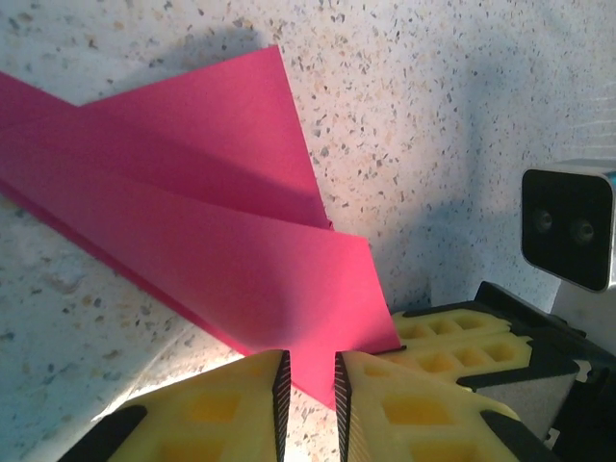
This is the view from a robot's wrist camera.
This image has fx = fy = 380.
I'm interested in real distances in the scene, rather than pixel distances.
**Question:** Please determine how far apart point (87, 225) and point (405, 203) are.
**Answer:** About 0.121 meters

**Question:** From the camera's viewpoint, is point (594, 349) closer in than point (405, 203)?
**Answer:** Yes

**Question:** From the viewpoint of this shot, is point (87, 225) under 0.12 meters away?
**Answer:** Yes

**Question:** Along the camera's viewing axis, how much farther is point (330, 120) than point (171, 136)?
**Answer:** About 0.039 meters

